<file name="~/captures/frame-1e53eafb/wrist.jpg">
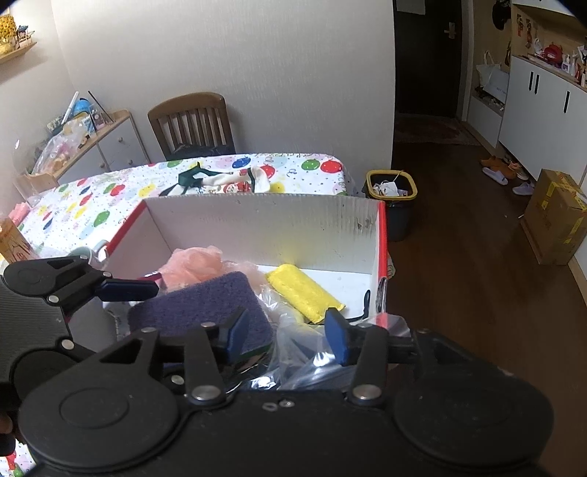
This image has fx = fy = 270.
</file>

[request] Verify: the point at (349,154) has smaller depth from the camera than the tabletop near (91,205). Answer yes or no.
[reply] No
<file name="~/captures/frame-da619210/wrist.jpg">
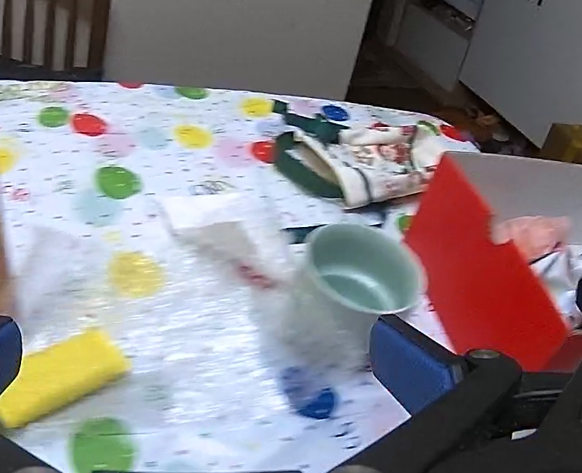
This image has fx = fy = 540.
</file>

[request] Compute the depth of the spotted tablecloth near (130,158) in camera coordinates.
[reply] Maybe 497 millimeters.
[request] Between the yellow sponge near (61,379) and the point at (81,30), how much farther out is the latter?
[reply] Approximately 776 millimeters.
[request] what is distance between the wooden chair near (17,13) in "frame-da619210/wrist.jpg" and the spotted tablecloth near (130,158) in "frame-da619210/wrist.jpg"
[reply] That's roughly 797 millimeters.
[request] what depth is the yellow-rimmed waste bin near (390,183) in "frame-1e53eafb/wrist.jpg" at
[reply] 1164 millimeters from the camera.
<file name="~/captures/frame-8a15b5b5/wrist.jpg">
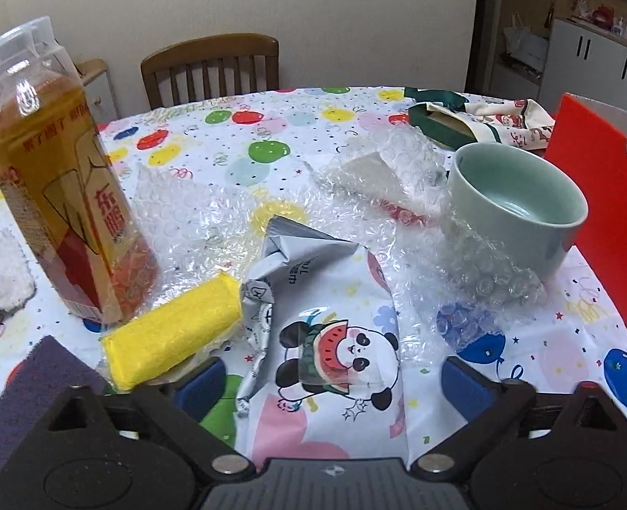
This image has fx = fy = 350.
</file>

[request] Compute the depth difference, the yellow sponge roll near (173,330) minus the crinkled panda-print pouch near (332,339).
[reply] Just about 25 millimeters.
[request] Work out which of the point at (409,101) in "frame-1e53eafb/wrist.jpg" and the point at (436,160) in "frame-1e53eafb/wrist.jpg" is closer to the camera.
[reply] Closer: the point at (436,160) in "frame-1e53eafb/wrist.jpg"
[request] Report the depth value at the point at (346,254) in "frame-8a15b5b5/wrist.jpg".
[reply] 164 millimeters, roughly.
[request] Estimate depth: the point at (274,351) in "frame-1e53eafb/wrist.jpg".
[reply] The depth is 191 millimeters.
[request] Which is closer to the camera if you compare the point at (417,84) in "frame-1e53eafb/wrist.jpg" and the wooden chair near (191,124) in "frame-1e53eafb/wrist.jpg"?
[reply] The wooden chair near (191,124) in "frame-1e53eafb/wrist.jpg", I think.
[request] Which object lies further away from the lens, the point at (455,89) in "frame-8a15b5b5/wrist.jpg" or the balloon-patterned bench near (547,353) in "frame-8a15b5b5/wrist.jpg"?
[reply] The point at (455,89) in "frame-8a15b5b5/wrist.jpg" is the more distant one.
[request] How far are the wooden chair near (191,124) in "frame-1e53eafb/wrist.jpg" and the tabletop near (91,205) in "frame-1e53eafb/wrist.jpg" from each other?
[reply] My estimate is 764 millimeters.
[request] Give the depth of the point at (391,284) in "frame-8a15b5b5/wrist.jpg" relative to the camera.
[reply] Its depth is about 203 millimeters.
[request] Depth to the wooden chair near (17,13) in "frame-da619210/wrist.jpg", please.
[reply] The depth is 1014 millimeters.
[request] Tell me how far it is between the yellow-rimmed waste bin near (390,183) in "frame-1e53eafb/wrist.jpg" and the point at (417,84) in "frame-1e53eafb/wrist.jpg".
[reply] That's roughly 1695 millimeters.
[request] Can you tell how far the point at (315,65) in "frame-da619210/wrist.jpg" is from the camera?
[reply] It's roughly 1419 millimeters from the lens.
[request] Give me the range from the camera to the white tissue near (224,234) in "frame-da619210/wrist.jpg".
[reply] Roughly 448 millimeters from the viewpoint.
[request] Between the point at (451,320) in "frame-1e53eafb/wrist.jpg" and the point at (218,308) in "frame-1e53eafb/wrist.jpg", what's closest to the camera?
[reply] The point at (218,308) in "frame-1e53eafb/wrist.jpg" is closer.
